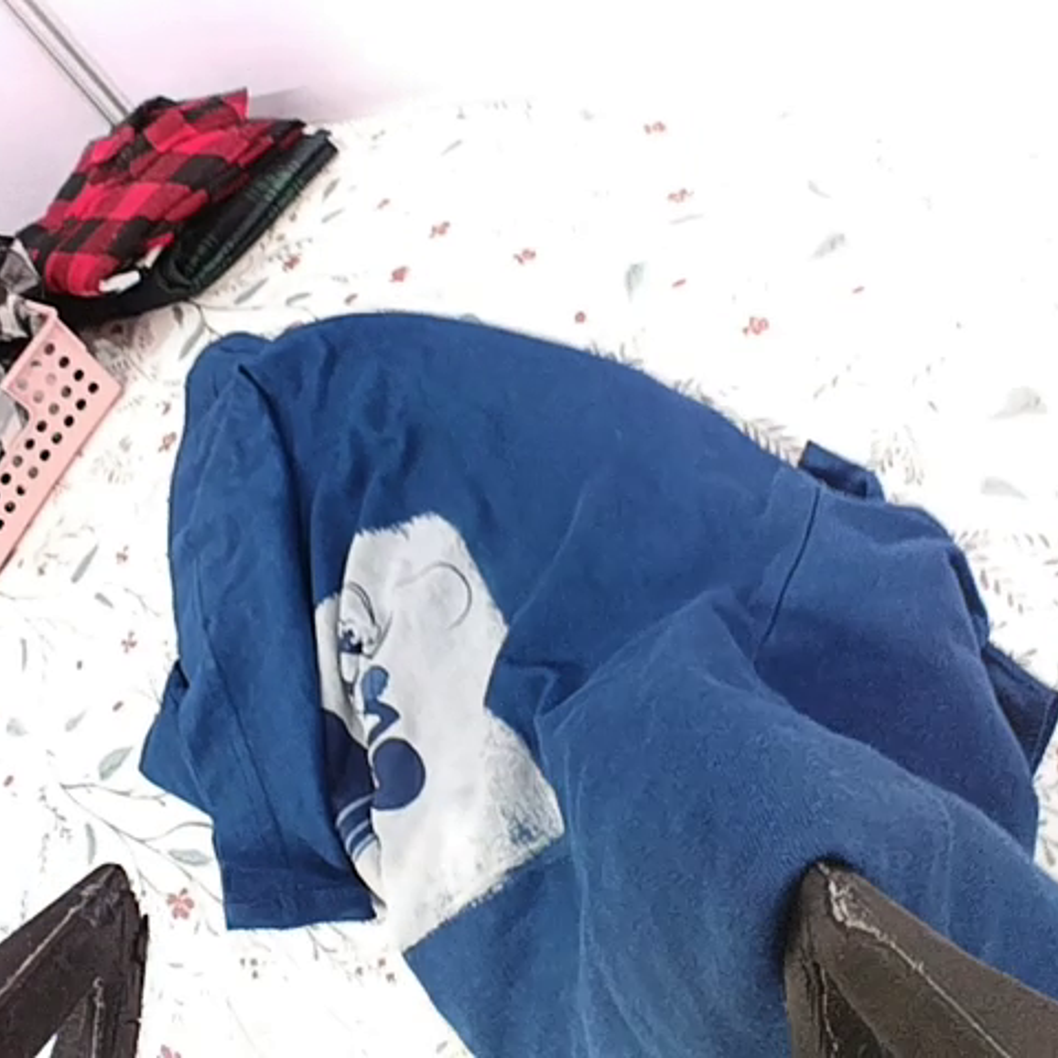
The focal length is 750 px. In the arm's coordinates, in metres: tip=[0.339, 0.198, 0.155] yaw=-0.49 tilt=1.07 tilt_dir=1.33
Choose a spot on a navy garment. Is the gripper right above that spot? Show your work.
Navy garment: pixel (547, 671)
Going straight down, the gripper lands at: (659, 924)
Gap right in the image: about -0.018 m
Gap up in the image: about 0.076 m
Image right, in the arm's axes = (cos(yaw), sin(yaw)) = (cos(-0.49), sin(-0.49)) = (0.882, -0.471)
Image up, in the arm's axes = (-sin(yaw), cos(yaw)) = (0.471, 0.882)
Move = gap right * image right + gap up * image up = -0.018 * (0.882, -0.471) + 0.076 * (0.471, 0.882) = (0.020, 0.076) m
Target = tip + move = (0.339, 0.198) + (0.020, 0.076) = (0.359, 0.274) m
Length of the move = sqrt(0.020^2 + 0.076^2) = 0.079 m
Lined up (within 0.02 m)? 0.079 >= 0.02, so no
